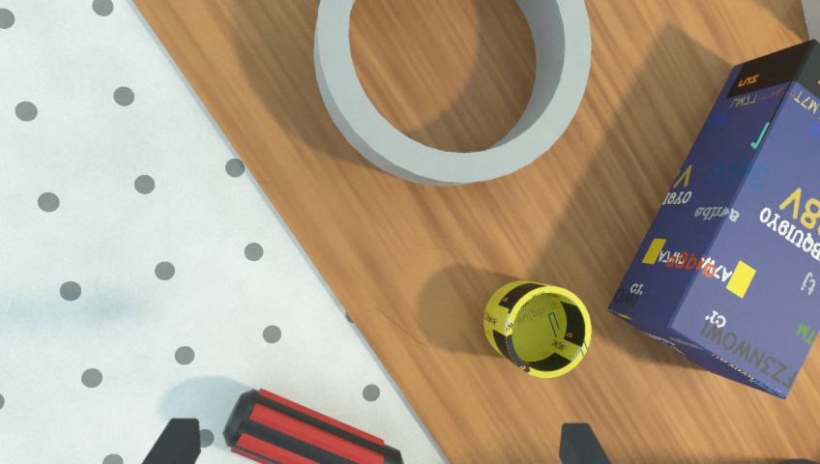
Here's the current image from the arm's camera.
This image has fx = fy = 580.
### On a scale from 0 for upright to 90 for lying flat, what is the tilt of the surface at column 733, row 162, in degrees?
~0 degrees

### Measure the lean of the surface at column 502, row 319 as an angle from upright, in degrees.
~0 degrees

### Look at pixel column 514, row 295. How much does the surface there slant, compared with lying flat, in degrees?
~89 degrees

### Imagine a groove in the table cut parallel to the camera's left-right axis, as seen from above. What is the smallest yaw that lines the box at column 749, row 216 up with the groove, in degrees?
~60 degrees

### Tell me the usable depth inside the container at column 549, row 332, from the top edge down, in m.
~0.019 meters

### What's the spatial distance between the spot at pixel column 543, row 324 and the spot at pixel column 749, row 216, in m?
~0.082 meters

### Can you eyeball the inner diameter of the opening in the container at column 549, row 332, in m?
~0.028 meters

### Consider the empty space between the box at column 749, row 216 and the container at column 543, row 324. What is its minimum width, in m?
~0.020 meters

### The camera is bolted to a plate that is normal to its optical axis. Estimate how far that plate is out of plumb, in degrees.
~78 degrees

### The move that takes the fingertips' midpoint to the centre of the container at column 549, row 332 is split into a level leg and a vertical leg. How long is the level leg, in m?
~0.070 meters

